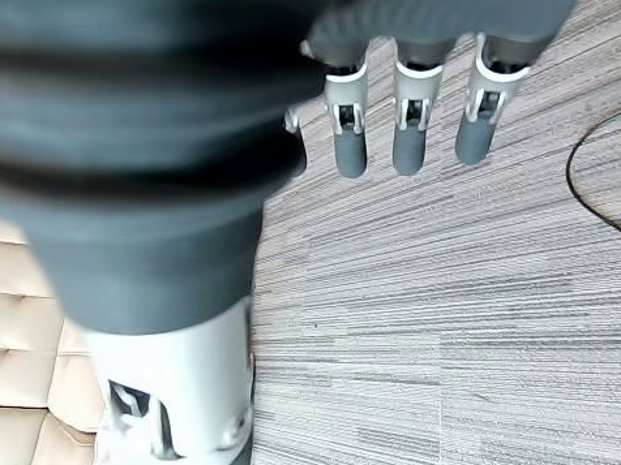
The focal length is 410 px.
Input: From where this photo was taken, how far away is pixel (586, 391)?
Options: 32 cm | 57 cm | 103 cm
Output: 57 cm
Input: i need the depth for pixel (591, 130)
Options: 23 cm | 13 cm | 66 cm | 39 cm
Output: 66 cm
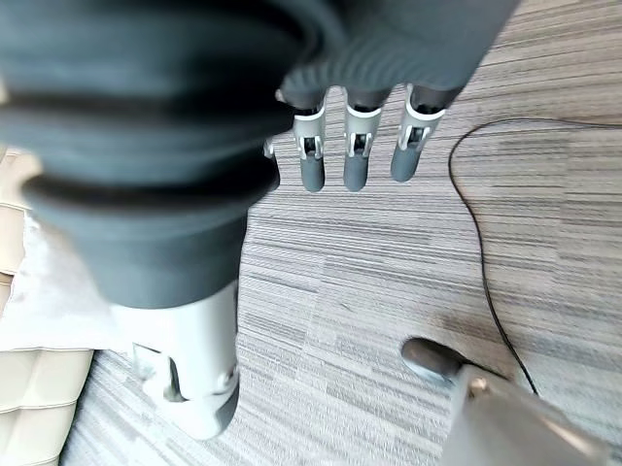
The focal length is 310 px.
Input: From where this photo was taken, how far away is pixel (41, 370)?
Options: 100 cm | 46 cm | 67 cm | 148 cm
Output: 100 cm
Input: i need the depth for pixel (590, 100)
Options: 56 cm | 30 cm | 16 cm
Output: 56 cm
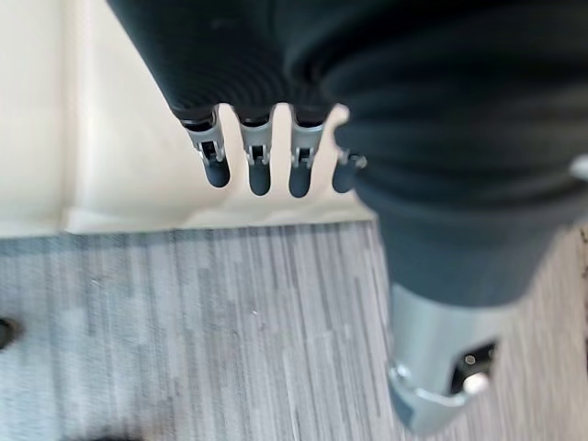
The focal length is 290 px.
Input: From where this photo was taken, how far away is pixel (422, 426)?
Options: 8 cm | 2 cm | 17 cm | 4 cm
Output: 8 cm
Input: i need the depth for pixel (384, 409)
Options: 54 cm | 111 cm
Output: 111 cm
